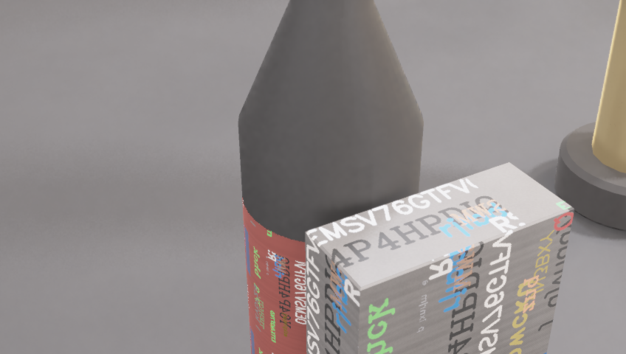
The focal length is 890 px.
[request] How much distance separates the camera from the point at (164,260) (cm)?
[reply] 58.5 cm
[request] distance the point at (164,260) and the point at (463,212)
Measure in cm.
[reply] 29.3 cm
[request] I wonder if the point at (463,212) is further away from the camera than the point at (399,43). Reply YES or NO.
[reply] NO
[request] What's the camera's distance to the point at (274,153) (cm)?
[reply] 33.9 cm
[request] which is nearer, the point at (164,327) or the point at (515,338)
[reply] The point at (515,338)
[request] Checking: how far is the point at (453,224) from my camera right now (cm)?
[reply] 33.3 cm
